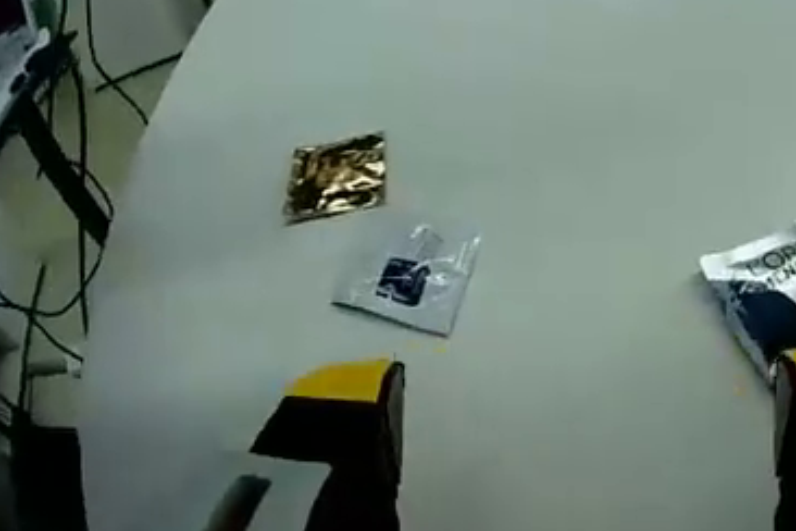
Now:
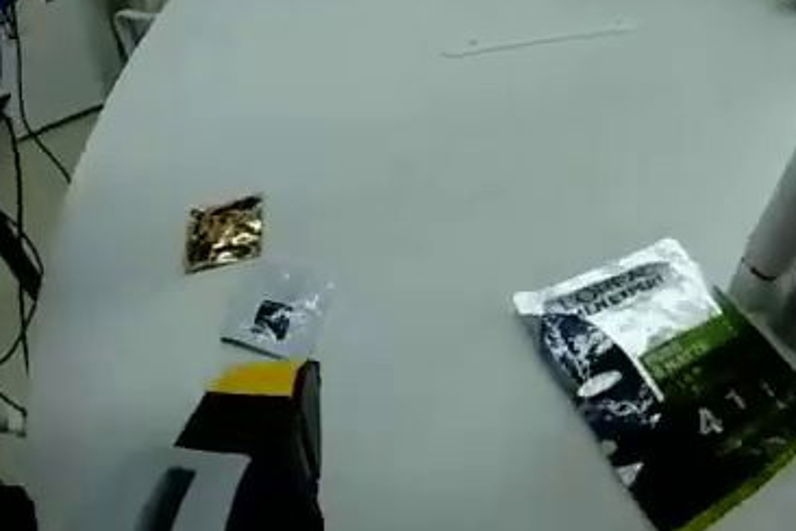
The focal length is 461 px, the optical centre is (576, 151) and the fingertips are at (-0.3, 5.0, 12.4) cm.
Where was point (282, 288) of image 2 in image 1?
[414, 244]
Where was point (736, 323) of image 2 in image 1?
out of view
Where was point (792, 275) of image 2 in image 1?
out of view
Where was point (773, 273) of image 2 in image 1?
out of view
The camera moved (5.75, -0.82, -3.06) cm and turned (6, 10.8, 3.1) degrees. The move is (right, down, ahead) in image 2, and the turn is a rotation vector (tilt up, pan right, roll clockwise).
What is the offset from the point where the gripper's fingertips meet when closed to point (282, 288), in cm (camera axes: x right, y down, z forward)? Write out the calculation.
In image 1: (414, 244)
Lens distortion: too large to triangulate
Depth ≈ 22.7 cm
Right of the camera ≈ -17.6 cm
Down from the camera ≈ 8.2 cm
From the fingertips = (right, down, depth) − fingertips = (-17.6, 8.2, 22.7) − (-0.3, 5.0, 12.4) = (-17.3, 3.2, 10.3) cm
Would the fingertips close on that exact spot? no
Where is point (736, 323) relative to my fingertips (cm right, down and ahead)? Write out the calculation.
In image 1: out of view, so can't triangulate
Depth ≈ 24.7 cm
Right of the camera ≈ 9.4 cm
Down from the camera ≈ 10.1 cm
From the fingertips = (right, down, depth) − fingertips = (9.4, 10.1, 24.7) − (-0.3, 5.0, 12.4) = (9.7, 5.1, 12.3) cm
Would the fingertips close on that exact spot? no
